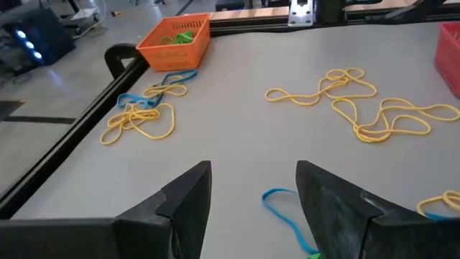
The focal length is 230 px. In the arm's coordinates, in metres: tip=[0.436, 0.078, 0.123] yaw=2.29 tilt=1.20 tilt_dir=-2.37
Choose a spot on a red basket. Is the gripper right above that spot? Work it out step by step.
Red basket: at (448, 51)
Spot straight below the gripper: below the picture
Gap right in the picture ≈ 0.270 m
Gap up in the picture ≈ 0.234 m
Picture right, in the arm's axes = (cos(yaw), sin(yaw)) = (cos(2.29), sin(2.29)) = (-0.659, 0.752)
Picture up, in the arm's axes = (-sin(yaw), cos(yaw)) = (-0.752, -0.659)
Move = gap right × picture right + gap up × picture up = 0.270 × (-0.659, 0.752) + 0.234 × (-0.752, -0.659) = (-0.354, 0.049) m
Target = tip + move = (0.436, 0.078) + (-0.354, 0.049) = (0.082, 0.127) m
Distance to move = √((-0.354)² + 0.049²) = 0.357 m
Lined up (within 0.02 m)? 0.357 ≥ 0.02, so no
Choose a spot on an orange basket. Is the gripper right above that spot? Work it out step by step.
Orange basket: at (176, 57)
Spot straight below the gripper: below the picture
Gap right in the picture ≈ -0.125 m
Gap up in the picture ≈ 0.340 m
Picture right, in the arm's axes = (cos(yaw), sin(yaw)) = (cos(2.29), sin(2.29)) = (-0.659, 0.752)
Picture up, in the arm's axes = (-sin(yaw), cos(yaw)) = (-0.752, -0.659)
Move = gap right × picture right + gap up × picture up = -0.125 × (-0.659, 0.752) + 0.340 × (-0.752, -0.659) = (-0.173, -0.318) m
Target = tip + move = (0.436, 0.078) + (-0.173, -0.318) = (0.263, -0.240) m
Distance to move = √((-0.173)² + (-0.318)²) = 0.362 m
Lined up (within 0.02 m)? 0.362 ≥ 0.02, so no
